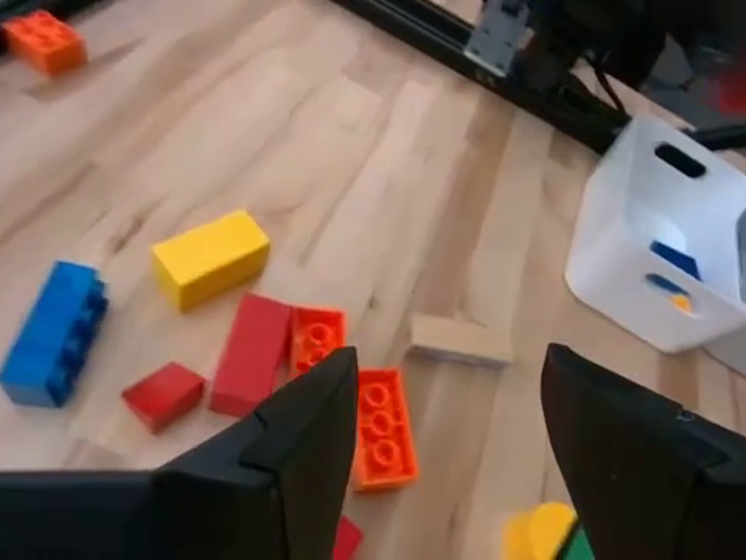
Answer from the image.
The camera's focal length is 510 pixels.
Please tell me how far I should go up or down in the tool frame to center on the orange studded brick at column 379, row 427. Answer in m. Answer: Down by 0.117 m
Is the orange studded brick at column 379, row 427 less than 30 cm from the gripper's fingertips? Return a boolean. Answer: True
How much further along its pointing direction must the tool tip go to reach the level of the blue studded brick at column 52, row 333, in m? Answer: 0.112 m
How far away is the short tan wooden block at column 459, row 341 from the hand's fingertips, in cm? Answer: 23.1 cm
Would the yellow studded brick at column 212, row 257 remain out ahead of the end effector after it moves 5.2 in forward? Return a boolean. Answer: True
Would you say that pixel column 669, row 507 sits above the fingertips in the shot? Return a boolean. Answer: False
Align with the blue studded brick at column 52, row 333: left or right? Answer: Left
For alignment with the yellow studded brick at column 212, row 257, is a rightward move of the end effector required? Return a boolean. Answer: False
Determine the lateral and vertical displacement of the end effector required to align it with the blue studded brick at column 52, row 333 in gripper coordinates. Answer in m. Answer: Left by 0.172 m, down by 0.045 m
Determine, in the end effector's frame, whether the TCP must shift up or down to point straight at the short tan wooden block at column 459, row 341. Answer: Down
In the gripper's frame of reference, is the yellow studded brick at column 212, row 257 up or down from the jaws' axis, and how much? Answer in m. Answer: Down by 0.028 m
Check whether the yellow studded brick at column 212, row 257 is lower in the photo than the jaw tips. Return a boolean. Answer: False
